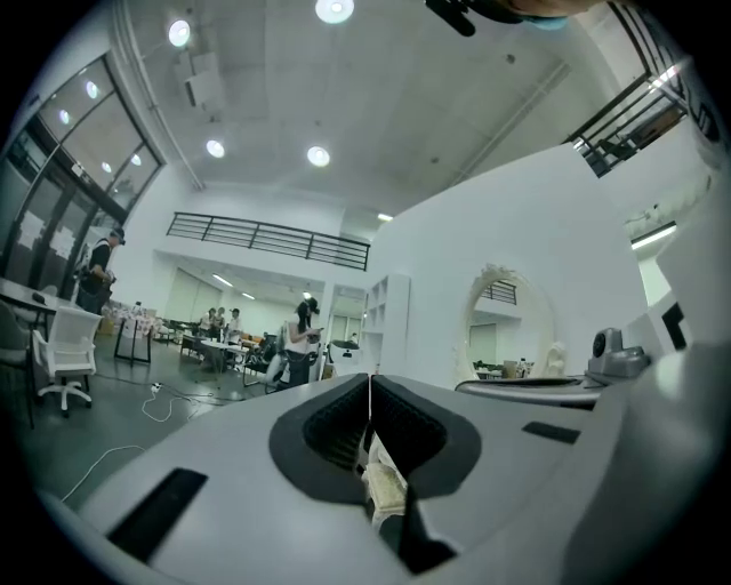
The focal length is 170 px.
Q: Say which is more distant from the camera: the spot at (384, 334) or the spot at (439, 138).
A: spot at (439, 138)
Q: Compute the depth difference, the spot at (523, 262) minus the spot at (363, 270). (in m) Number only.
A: -3.72
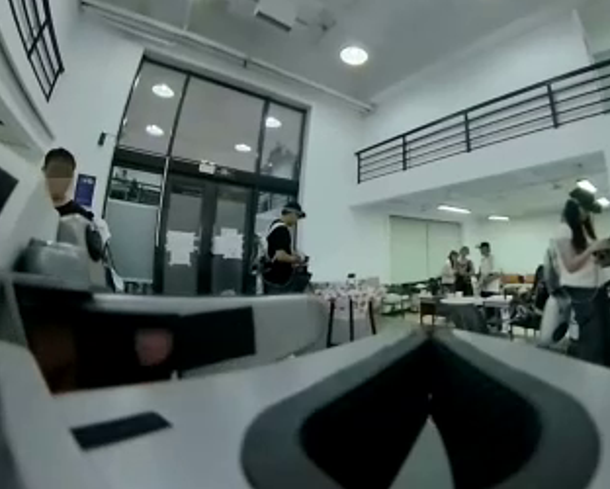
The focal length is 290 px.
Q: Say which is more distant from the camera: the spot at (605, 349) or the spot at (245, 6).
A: spot at (245, 6)
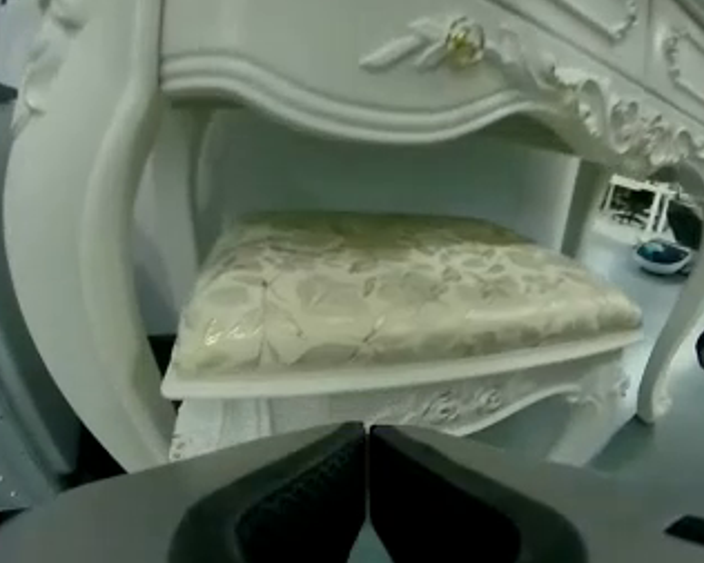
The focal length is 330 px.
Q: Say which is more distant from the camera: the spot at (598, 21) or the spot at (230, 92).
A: spot at (598, 21)
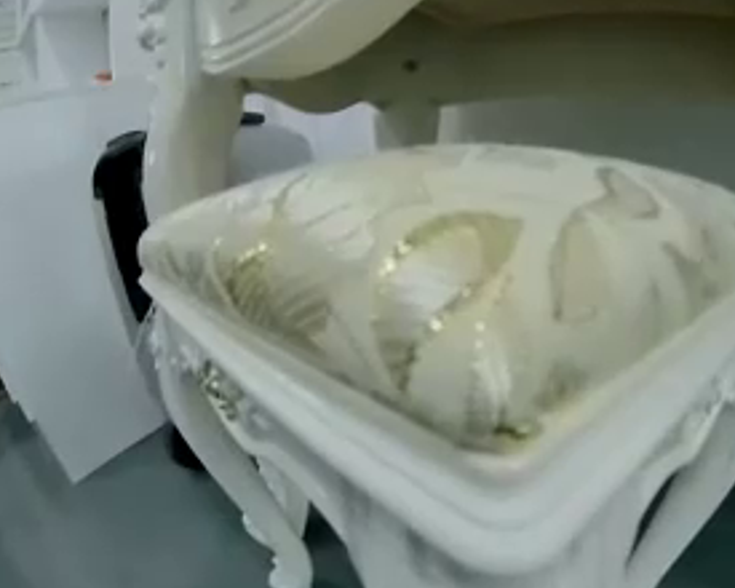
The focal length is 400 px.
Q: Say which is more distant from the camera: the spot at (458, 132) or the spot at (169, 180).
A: spot at (458, 132)
